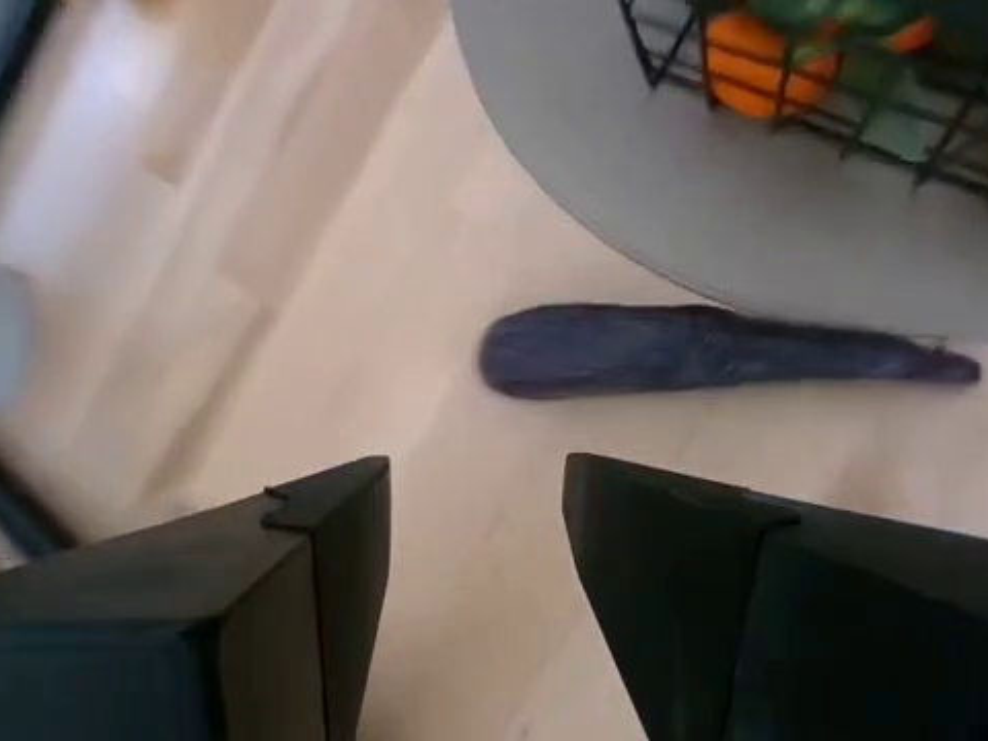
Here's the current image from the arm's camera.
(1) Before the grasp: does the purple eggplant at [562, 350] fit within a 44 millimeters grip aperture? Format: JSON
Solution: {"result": true}
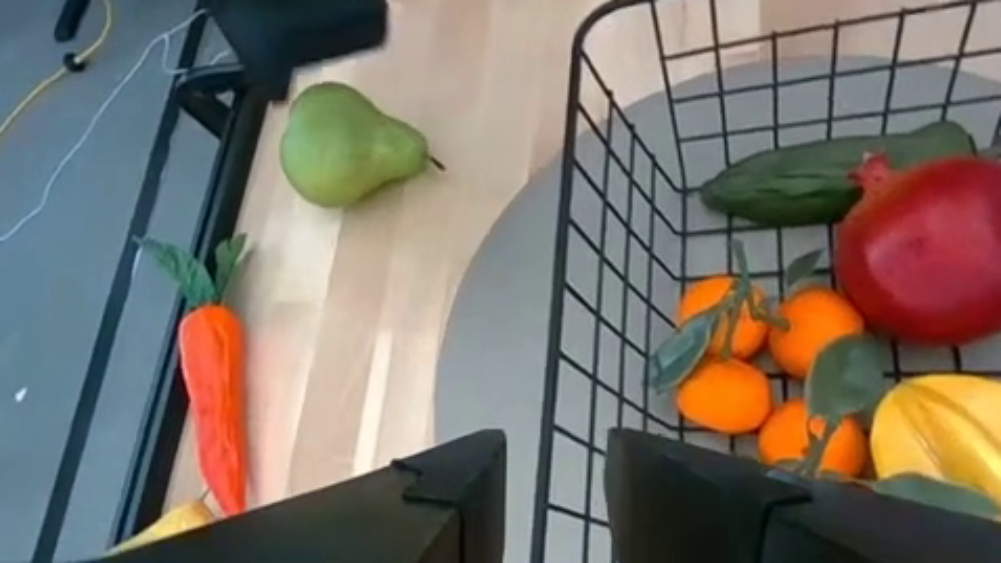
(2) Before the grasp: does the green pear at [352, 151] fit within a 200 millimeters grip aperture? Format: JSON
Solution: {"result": true}
